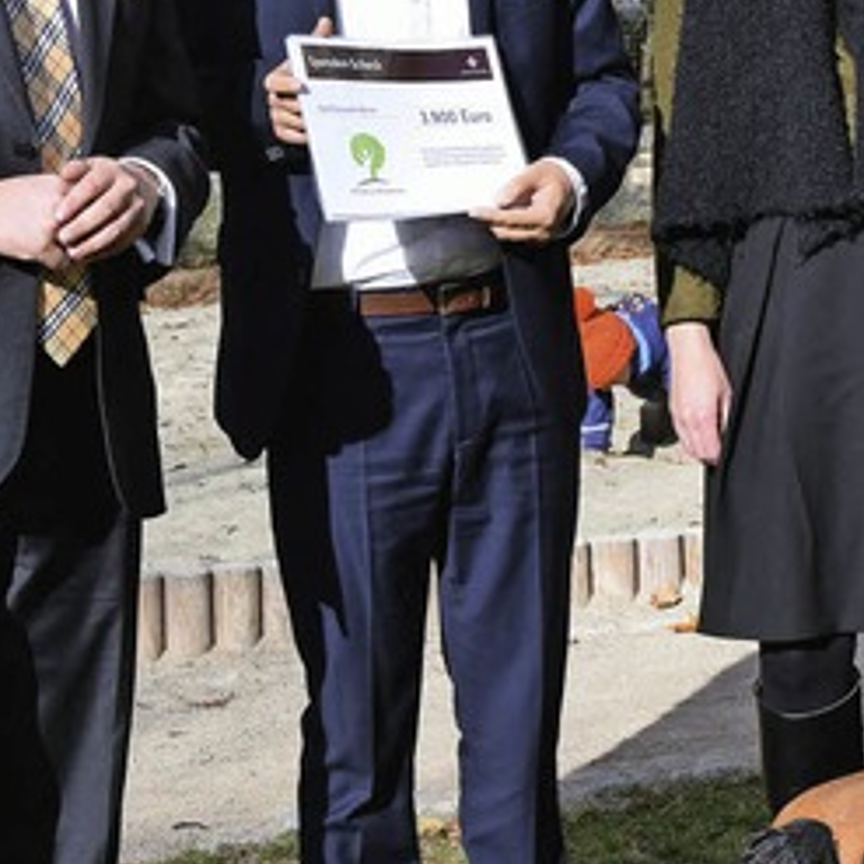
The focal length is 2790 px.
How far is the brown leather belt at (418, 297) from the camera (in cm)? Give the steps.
Endpoints: (338, 300), (503, 281)
Real span ~ 26.8 cm
Apparent span = sqrt((503 - 338)**2 + (300 - 281)**2) = 166 px
Distance from the camera = focal length * real span / apparent span = 2790 * 26.8 / 166 = 450.4 cm
